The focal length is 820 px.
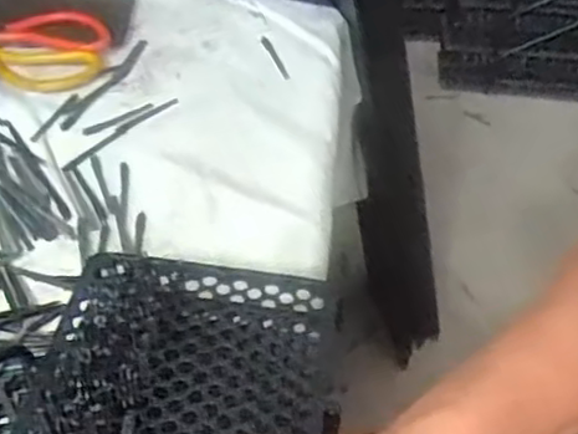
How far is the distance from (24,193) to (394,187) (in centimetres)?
63.8

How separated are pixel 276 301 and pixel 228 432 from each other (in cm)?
8.8

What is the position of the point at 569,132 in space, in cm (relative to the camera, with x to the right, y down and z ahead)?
(56.5, -17.0, 167.5)

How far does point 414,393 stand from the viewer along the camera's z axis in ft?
4.02

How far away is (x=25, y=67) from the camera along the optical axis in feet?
2.46

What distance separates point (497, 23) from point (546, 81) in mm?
160

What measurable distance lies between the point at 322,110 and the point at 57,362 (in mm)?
386

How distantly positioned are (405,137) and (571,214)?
489mm

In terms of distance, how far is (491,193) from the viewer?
1.62 meters

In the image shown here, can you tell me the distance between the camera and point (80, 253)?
0.58 meters

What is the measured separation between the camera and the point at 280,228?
59.9 cm

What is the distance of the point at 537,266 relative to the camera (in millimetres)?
1407

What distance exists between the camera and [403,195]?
1.16 meters

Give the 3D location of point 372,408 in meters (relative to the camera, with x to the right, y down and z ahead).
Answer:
(0.123, 0.282, 1.210)

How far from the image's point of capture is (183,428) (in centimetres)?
39.2

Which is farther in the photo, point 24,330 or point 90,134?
point 90,134

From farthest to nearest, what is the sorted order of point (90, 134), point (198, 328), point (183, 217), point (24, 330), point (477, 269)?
point (477, 269) → point (90, 134) → point (183, 217) → point (24, 330) → point (198, 328)

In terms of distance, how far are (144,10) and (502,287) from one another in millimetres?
826

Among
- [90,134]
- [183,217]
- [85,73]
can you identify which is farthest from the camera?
[85,73]

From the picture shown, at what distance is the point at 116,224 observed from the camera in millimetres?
599

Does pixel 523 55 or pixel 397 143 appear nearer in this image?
pixel 397 143

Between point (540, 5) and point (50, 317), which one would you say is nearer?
point (50, 317)

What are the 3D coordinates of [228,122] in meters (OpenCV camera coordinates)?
(-0.053, -0.082, 0.709)
